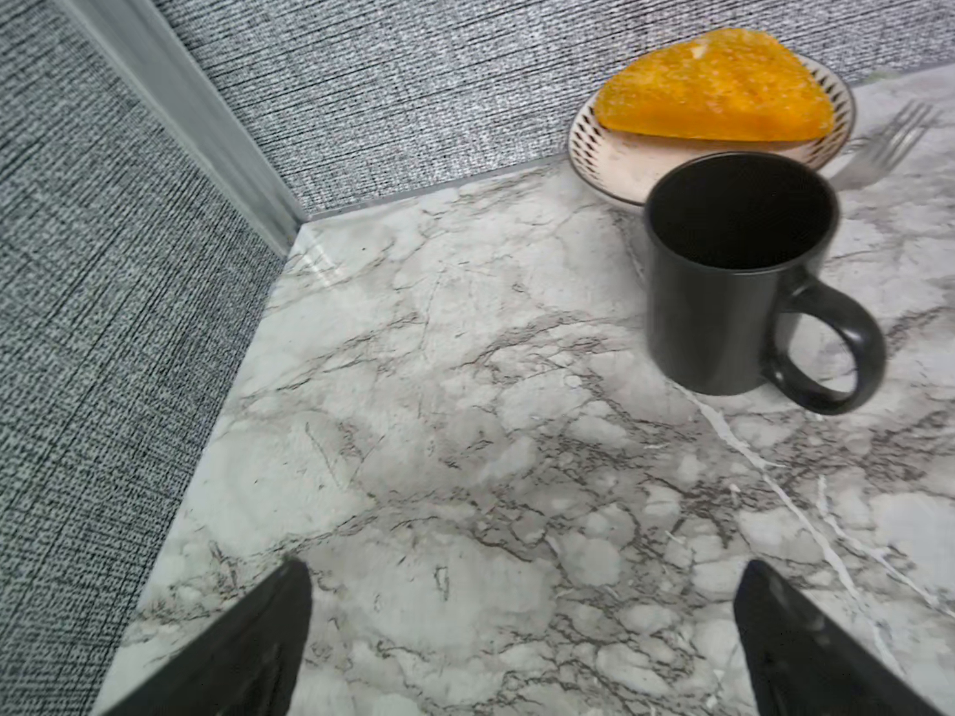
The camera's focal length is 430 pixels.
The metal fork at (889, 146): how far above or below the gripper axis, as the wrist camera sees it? 6.1 centimetres up
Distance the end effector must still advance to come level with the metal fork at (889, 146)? 28.2 centimetres
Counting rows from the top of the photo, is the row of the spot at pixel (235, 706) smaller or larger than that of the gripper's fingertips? larger
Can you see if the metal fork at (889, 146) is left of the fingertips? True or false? false
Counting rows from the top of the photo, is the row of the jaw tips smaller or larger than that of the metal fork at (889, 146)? larger
